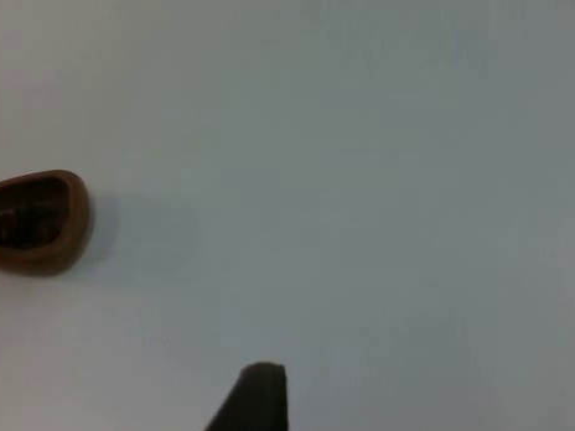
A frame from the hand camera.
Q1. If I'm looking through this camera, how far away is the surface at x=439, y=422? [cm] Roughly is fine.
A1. Approx. 39 centimeters.

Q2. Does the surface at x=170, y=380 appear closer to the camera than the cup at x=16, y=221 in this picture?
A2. Yes.

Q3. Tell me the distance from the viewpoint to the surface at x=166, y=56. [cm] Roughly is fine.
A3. Approx. 61 centimeters.

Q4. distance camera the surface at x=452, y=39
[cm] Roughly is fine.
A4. Approx. 59 centimeters.

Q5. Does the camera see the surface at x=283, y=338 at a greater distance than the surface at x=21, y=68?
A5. No.

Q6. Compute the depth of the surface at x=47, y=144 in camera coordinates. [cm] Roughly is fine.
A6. Approx. 55 centimeters.

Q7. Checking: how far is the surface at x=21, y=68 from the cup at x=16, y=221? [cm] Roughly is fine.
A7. Approx. 17 centimeters.

